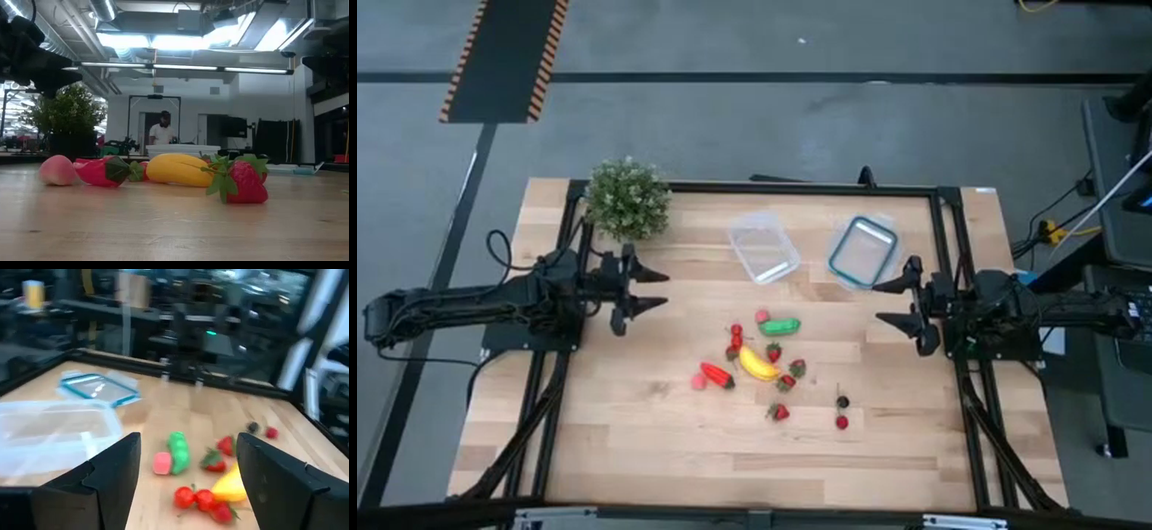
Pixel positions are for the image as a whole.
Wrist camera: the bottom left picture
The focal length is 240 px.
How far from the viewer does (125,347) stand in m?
1.033

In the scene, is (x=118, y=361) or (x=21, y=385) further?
(x=118, y=361)

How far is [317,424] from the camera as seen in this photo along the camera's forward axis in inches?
24.61

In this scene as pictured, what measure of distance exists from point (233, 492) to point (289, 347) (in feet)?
1.829

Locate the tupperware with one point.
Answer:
[41, 432]

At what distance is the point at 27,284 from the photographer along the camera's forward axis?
71.61 inches

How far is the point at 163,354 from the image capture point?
1024 mm

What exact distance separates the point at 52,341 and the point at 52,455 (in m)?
2.900

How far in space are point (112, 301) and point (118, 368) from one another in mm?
480

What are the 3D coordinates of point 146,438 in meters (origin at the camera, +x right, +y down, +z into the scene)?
(-0.051, 0.068, 0.413)

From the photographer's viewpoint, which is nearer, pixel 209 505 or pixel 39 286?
pixel 209 505

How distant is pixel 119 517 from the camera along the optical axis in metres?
0.074

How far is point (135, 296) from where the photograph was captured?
3.959ft

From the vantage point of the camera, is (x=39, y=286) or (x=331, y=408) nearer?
(x=331, y=408)

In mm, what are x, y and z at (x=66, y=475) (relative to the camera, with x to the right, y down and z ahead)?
(-30, 21, 65)

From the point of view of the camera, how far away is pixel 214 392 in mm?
701

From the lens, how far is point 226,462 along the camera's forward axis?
0.391 metres
